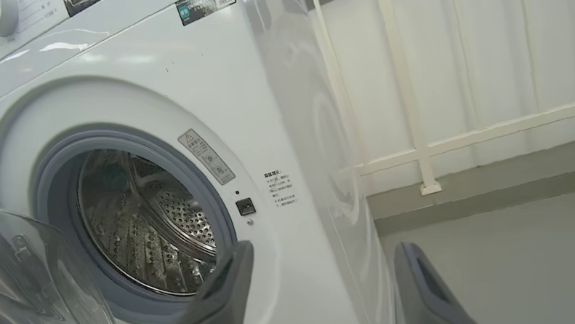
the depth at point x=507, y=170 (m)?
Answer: roughly 1.164 metres
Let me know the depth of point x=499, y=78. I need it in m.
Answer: roughly 1.107 metres
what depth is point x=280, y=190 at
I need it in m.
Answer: roughly 0.431 metres
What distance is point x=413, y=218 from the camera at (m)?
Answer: roughly 1.150 metres
